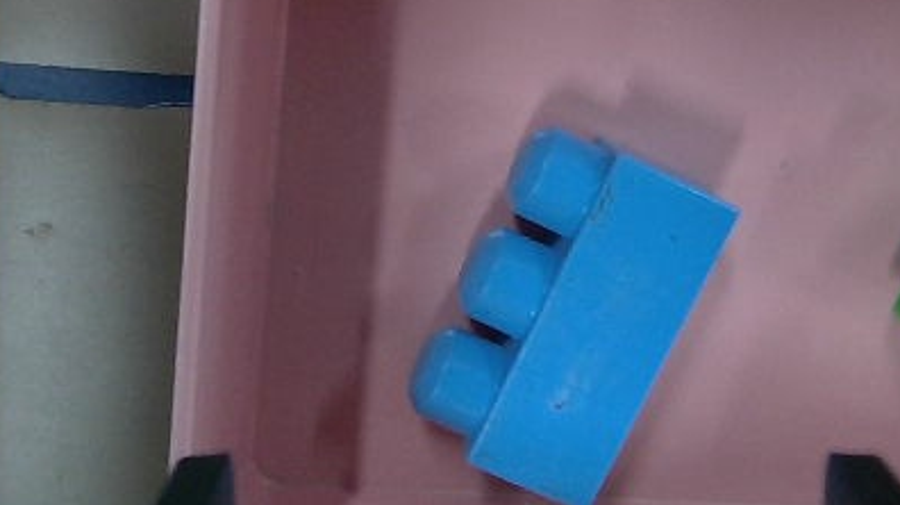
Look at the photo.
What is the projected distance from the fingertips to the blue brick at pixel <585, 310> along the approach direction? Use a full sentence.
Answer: The gripper's remaining advance to be level with the blue brick at pixel <585, 310> is 12.4 centimeters.
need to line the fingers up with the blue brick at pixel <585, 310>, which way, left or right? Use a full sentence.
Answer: The side of the gripper that the blue brick at pixel <585, 310> is on is the right.
